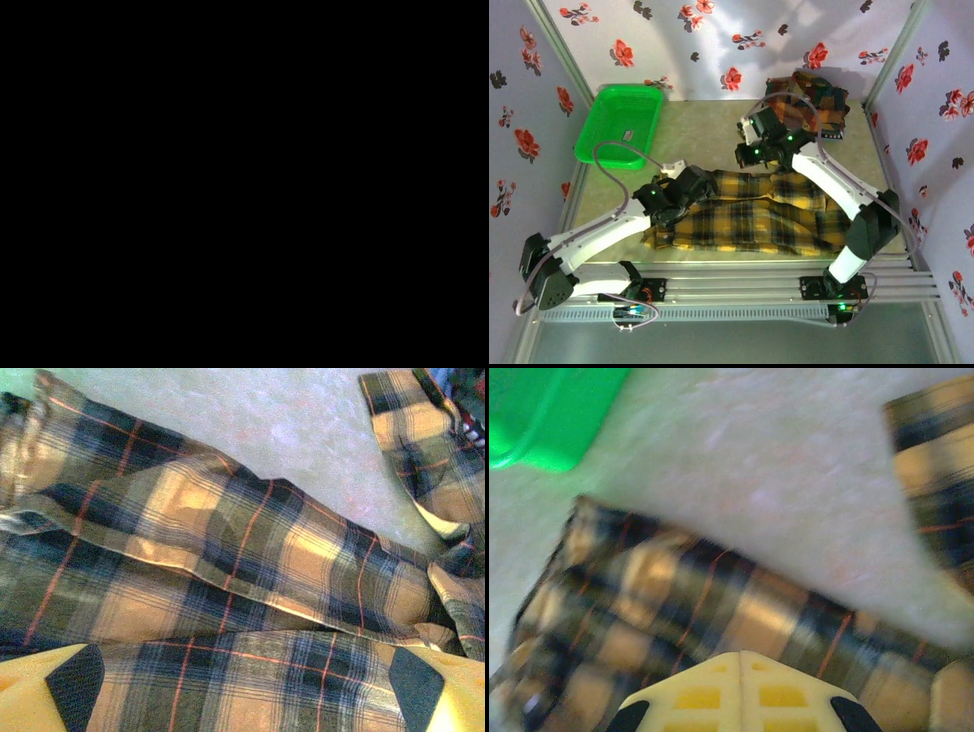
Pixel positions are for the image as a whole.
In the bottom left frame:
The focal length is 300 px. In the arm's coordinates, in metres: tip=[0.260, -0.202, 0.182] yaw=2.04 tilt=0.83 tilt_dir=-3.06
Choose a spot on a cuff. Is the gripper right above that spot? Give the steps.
Cuff: pixel (409, 444)
Where the gripper would land: (170, 629)
Offset right in the picture ≈ 0.279 m
Offset up in the picture ≈ 0.229 m
Picture right, in the arm's axes = (cos(yaw), sin(yaw)) = (cos(2.04), sin(2.04)) = (-0.452, 0.892)
Picture up, in the arm's axes = (-sin(yaw), cos(yaw)) = (-0.892, -0.452)
Move = offset right × picture right + offset up × picture up = 0.279 × (-0.452, 0.892) + 0.229 × (-0.892, -0.452) = (-0.330, 0.145) m
Target = tip + move = (0.260, -0.202) + (-0.330, 0.145) = (-0.070, -0.057) m
Distance to move = √((-0.330)² + 0.145²) = 0.360 m
Lined up (within 0.02 m)? 0.360 ≥ 0.02, so no
